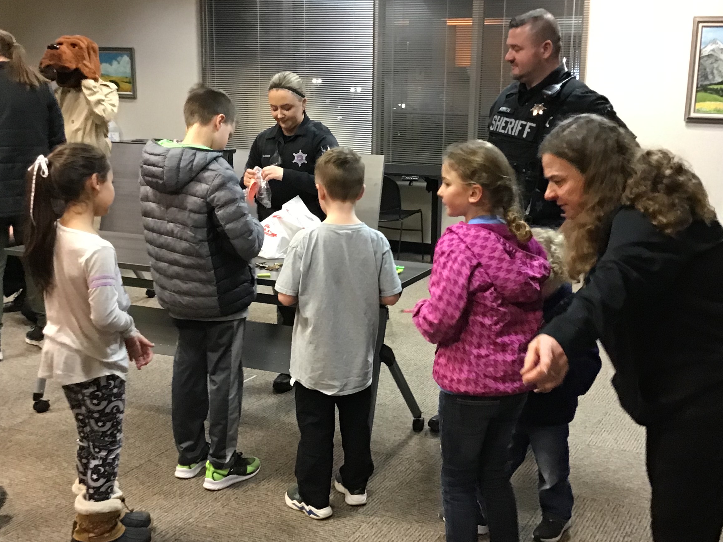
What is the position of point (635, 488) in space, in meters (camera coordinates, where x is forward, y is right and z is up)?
(2.85, 0.98, -0.78)

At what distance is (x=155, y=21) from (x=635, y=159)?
6.75 metres

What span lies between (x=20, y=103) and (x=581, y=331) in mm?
3491

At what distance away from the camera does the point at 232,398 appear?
2.81 metres

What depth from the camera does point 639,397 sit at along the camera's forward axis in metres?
1.70

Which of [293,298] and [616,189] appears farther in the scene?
[293,298]

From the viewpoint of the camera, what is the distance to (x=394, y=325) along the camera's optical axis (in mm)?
4881

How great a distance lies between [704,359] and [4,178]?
3.55 metres

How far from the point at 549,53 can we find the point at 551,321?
1542mm

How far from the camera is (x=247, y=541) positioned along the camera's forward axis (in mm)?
2506

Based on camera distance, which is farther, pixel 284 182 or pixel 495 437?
pixel 284 182

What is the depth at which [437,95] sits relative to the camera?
6.51 meters

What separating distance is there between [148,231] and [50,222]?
493mm

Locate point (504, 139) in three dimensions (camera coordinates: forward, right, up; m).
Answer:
(2.91, 0.53, 0.49)

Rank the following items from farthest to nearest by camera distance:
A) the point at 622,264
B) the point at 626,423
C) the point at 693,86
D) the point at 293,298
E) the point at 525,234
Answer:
the point at 693,86, the point at 626,423, the point at 293,298, the point at 525,234, the point at 622,264

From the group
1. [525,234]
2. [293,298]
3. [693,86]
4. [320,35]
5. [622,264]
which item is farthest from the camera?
[320,35]

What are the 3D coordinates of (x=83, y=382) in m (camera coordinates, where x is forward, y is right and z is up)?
(2.31, -0.80, -0.32)

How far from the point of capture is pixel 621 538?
252 centimetres

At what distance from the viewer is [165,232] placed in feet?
8.76

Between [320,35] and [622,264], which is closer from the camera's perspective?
[622,264]

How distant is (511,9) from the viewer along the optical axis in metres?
6.07

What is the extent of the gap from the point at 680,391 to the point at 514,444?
3.15ft

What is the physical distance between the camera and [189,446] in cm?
291
